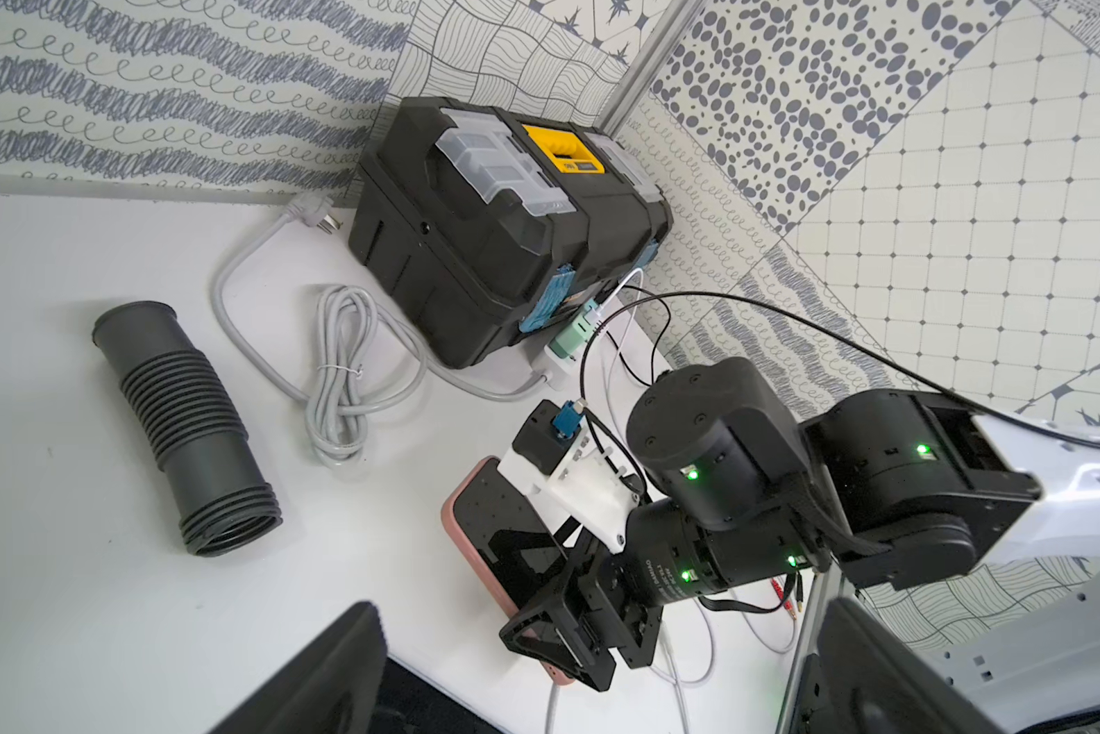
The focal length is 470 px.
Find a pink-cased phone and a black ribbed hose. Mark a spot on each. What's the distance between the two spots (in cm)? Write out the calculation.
Pink-cased phone: pixel (447, 517), depth ≈ 33.0 cm
Black ribbed hose: pixel (174, 390), depth ≈ 29.1 cm
Gap across the image ≈ 17.9 cm
Depth gap = 33.0 - 29.1 = 3.9 cm
Straight-line distance = sqrt(gap across the image^2 + depth gap^2) = sqrt(17.9^2 + 3.9^2) = 18.3 cm
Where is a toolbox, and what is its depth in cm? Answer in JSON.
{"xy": [511, 213], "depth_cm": 40.6}
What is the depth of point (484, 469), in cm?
36.4
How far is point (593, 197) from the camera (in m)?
0.53
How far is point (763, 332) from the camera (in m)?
0.75
